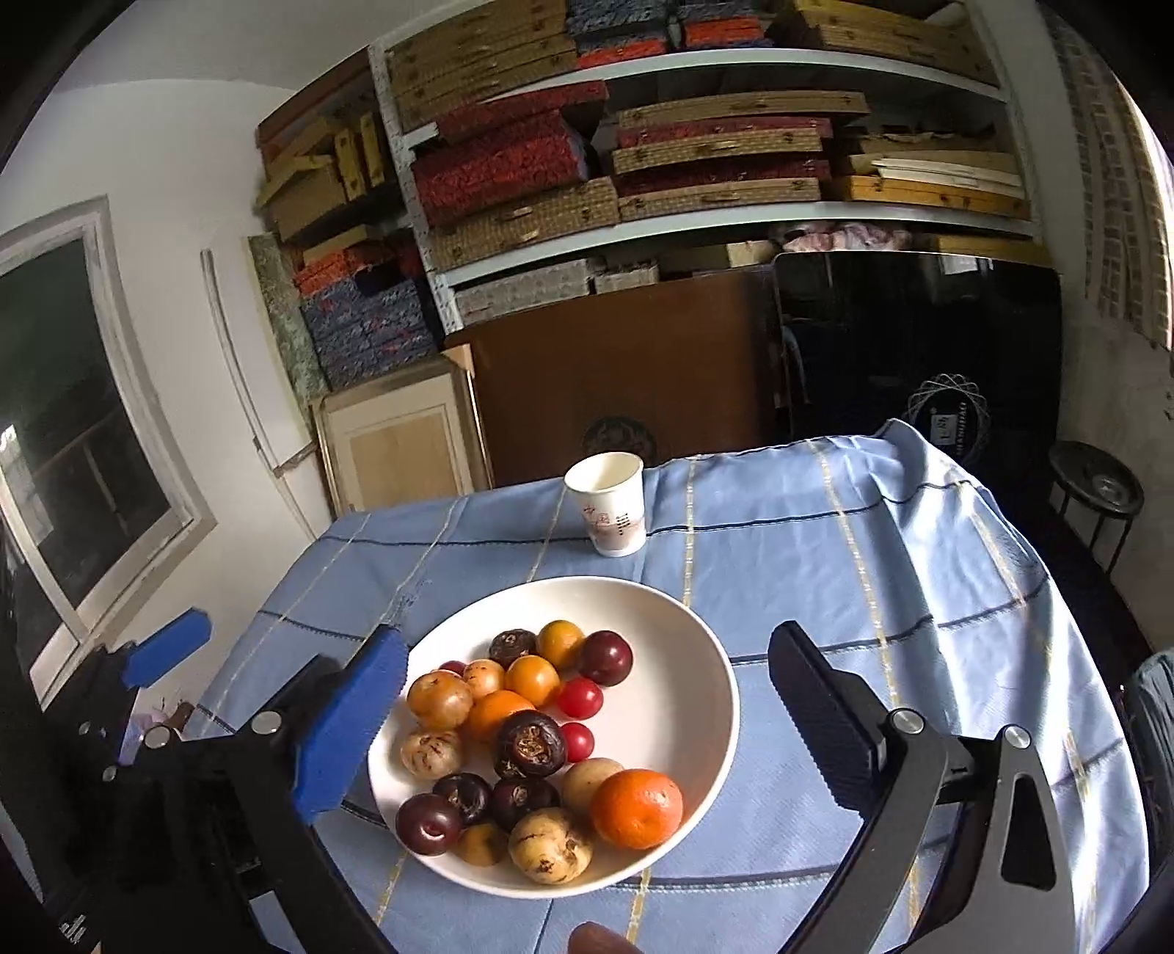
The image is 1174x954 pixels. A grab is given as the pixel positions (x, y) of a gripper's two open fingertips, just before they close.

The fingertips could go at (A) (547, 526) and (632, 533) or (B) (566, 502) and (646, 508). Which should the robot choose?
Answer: B

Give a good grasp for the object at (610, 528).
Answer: [[564, 509], [655, 487]]

